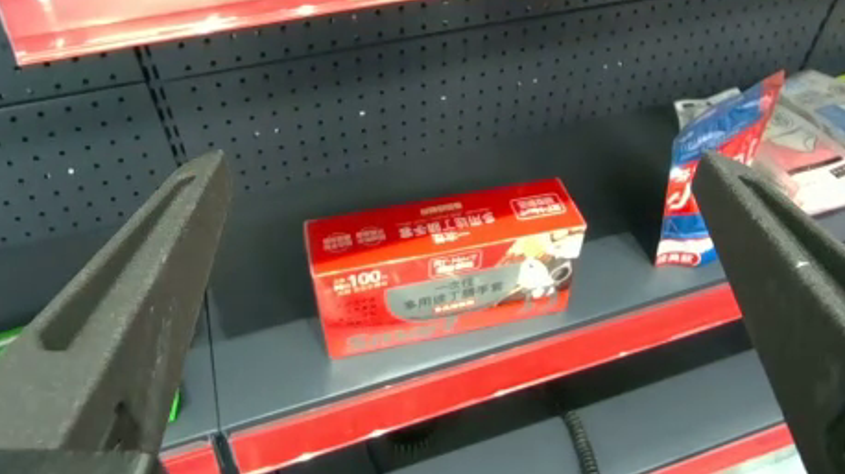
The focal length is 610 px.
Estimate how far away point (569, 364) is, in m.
0.601
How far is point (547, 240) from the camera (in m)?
0.526
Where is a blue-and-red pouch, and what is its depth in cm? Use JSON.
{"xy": [725, 130], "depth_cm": 57.3}
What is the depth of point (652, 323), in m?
0.622
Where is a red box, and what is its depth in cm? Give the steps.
Location: (434, 268)
Edges: (316, 290), (581, 244)
Size in the image = √((581 - 316)² + (290 - 244)²) = 269 px
True size ≈ 23.4 cm
Depth = focal length · true size / size in the image = 610 · 23.4 / 269 = 53.1 cm
